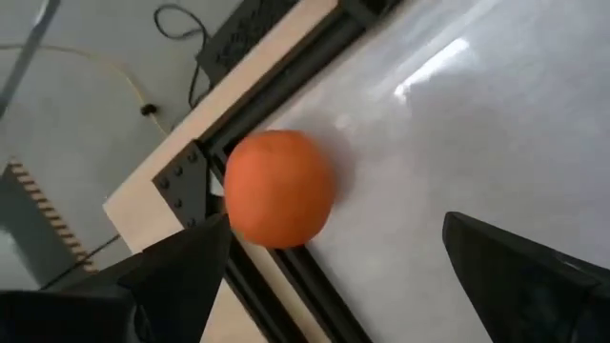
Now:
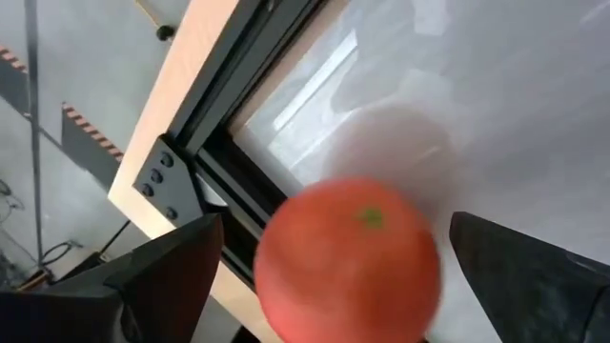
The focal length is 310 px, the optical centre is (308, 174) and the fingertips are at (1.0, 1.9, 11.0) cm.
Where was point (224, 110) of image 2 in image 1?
[247, 123]
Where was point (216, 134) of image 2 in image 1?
[235, 140]
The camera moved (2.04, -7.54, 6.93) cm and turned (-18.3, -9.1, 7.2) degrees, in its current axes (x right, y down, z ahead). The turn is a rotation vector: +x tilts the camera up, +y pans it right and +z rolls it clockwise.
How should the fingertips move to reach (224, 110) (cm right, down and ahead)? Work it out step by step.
Match in image 1: (247, 123)
Lens distortion: small
With the camera's turn undone = (247, 123) rotated by (18.3, 9.1, -7.2) degrees = (280, 20)
Shift in y = 20 − 110 = -90 px
Pixels from centre = 20 − 174 = -154 px
Depth = (focal length × move down − pixels from centre × move ahead) ÷ shift = (310 × (-7.54) − (-154) × 6.93) ÷ (-90) = (-2337.4 − (-1067.22)) ÷ (-90) = -1270.18 ÷ (-90) = 14.1 cm
Right of the camera = (x − centre x) × depth ÷ focal length = (224 − 308) × 14.1 ÷ 310 = -3.8 cm
Down from the camera = (y − centre y) × depth ÷ focal length = (110 − 174) × 14.1 ÷ 310 = -2.9 cm
From the fingertips = (right, down, depth) − fingertips = (-3.8, -2.9, 14.1) − (1.0, 1.9, 11.0) = (-4.8, -4.8, 3.1) cm
Between the fingers? no
